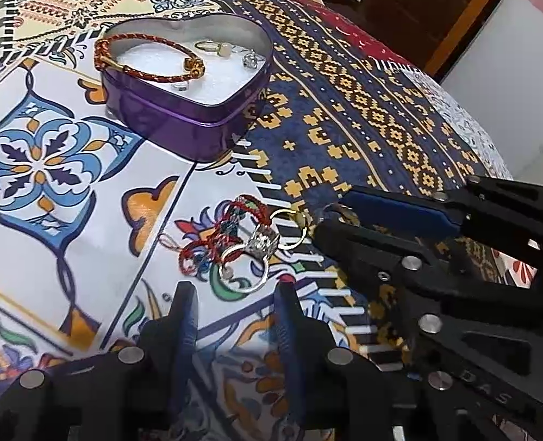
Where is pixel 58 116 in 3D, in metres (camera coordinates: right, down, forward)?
(-0.117, -0.058, 0.152)

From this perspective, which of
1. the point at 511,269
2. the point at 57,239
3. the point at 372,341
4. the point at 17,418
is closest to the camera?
the point at 17,418

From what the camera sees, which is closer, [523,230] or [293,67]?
[523,230]

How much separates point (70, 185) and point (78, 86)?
0.079 metres

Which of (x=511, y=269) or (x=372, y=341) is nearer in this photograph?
(x=372, y=341)

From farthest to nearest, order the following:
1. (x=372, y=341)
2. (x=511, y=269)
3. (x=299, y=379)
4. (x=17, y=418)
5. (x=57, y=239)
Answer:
(x=511, y=269), (x=372, y=341), (x=57, y=239), (x=299, y=379), (x=17, y=418)

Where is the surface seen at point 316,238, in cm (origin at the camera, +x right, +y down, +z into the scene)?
(2.0, 0.8, 15.0)

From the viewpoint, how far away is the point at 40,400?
0.055m

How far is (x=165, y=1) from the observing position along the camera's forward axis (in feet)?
0.749

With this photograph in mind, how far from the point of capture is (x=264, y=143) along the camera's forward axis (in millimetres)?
176

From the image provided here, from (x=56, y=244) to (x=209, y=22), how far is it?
0.163m

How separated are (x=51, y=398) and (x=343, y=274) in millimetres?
124

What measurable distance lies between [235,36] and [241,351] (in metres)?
0.178

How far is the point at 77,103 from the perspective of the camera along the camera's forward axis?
16.2 centimetres

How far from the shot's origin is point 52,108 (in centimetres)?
15.3

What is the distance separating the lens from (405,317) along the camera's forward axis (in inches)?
4.21

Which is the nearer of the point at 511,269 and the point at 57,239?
the point at 57,239

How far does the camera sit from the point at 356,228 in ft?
0.455

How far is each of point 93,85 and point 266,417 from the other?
200 millimetres

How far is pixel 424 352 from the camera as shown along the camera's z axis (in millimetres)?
94

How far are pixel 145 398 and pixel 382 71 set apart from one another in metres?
0.281

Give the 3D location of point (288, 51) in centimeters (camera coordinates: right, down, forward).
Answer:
(1.6, -12.8, 23.1)

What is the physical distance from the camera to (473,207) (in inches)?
5.26
